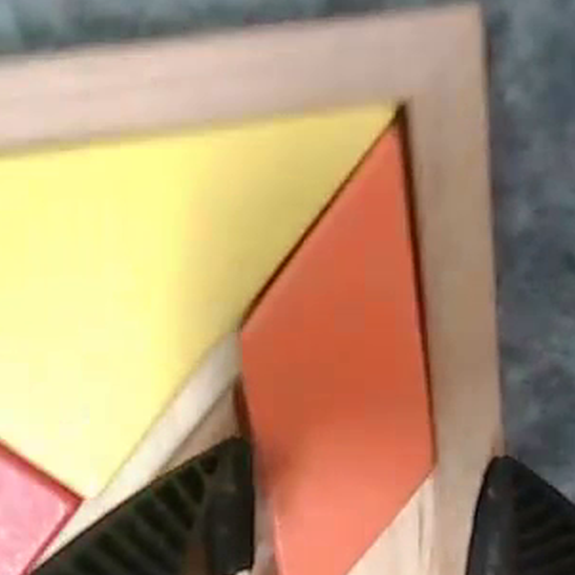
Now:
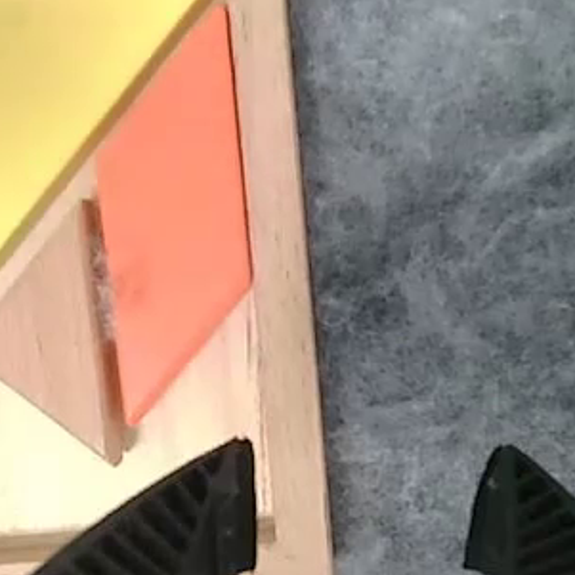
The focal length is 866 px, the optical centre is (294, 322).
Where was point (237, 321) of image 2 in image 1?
[412, 512]
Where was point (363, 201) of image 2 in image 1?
[567, 371]
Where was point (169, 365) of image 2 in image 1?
[327, 568]
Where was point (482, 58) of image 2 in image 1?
out of view
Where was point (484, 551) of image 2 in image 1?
on the gripper
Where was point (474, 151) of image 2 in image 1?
out of view
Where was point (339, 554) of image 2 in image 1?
out of view
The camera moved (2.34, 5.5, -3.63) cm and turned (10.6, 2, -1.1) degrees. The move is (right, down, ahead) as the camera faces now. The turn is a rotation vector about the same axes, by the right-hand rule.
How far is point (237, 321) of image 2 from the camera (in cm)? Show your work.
Same point in image 1: (412, 512)
Lens distortion: small
With the camera's turn undone = (412, 512) rotated by (-10.6, -2, 1.1) degrees = (382, 690)
Disparity in y = 690 − 321 = 369 px
Pixels from centre = 690 − 322 = 368 px
Depth = (focal length × move down − pixels from centre × move ahead) / disparity = (866 × 5.5 − 368 × (-3.63)) / 369 = (4763 − (-1335.84)) / 369 = 6098.84 / 369 = 16.5 cm
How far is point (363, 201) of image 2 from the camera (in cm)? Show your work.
Same point in image 1: (567, 371)
Lens distortion: small
With the camera's turn undone = (567, 371) rotated by (-10.6, -2, 1.1) degrees = (539, 539)
Disparity in y = 539 − 201 = 338 px
Pixels from centre = 539 − 322 = 217 px
Depth = (focal length × move down − pixels from centre × move ahead) / disparity = (866 × 5.5 − 217 × (-3.63)) / 338 = (4763 − (-787.71)) / 338 = 5550.71 / 338 = 16.4 cm
